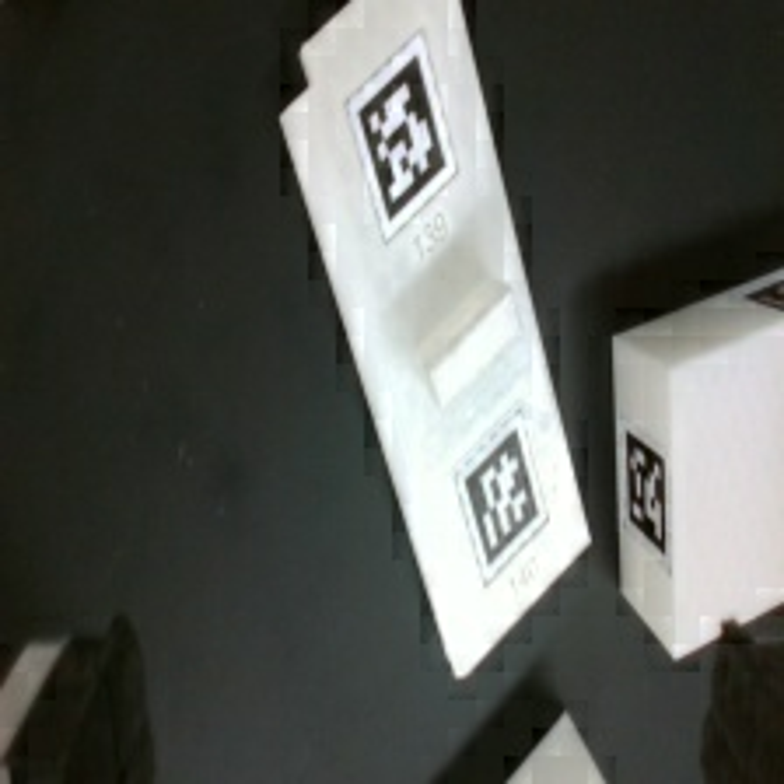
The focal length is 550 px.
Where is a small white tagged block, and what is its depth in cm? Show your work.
Position in the image: (390, 141)
Edge pixels: (355, 350), (528, 308)
Size in pixels = sqrt((528 - 355)^2 + (350 - 308)^2) = 178 px
Real size: about 5.7 cm
Distance = focal length * real size / size in pixels = 550 * 5.7 / 178 = 17.6 cm
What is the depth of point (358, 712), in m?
0.196
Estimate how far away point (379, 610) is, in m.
0.193
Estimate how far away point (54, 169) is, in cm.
15.3
